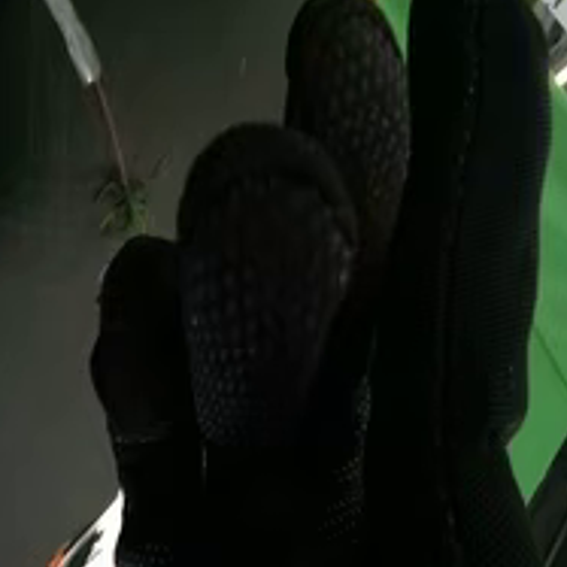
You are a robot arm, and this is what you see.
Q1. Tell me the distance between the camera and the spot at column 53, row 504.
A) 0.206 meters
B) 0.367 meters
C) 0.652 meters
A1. A

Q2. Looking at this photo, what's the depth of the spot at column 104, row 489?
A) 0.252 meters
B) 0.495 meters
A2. A

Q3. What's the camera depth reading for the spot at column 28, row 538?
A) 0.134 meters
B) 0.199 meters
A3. B

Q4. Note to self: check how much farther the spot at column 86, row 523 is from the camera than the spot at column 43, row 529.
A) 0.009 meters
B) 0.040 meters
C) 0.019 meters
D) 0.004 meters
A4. B

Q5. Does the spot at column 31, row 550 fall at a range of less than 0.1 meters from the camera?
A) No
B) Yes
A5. A

